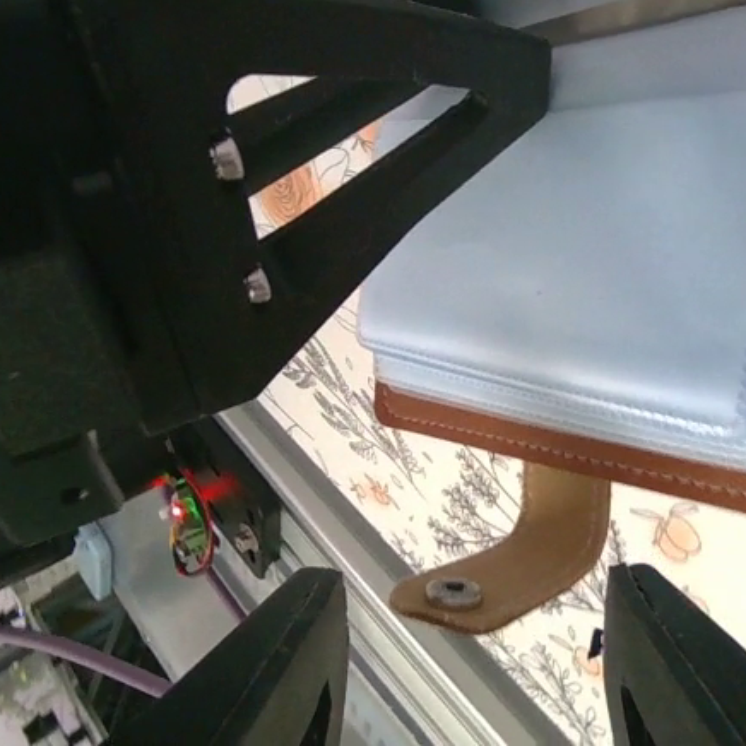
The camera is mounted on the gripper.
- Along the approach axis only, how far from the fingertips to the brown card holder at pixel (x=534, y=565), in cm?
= 3.5
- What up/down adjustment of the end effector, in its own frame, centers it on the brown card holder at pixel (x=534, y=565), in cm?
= down 2.5
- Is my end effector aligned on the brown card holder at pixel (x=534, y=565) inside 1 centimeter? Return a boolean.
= false
